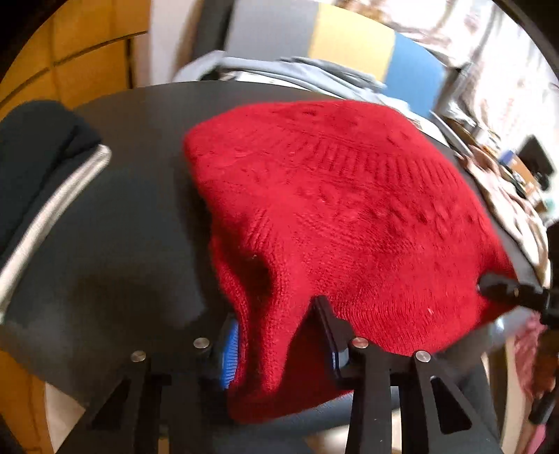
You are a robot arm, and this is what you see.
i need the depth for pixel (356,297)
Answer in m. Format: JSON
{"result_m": 0.115}
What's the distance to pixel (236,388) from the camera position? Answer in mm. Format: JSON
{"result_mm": 91}
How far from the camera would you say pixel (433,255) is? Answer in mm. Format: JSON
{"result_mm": 122}
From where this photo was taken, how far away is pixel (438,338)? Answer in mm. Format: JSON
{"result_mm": 103}
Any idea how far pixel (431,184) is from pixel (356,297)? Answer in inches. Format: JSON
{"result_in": 4.4}
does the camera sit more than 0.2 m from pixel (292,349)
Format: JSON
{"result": false}
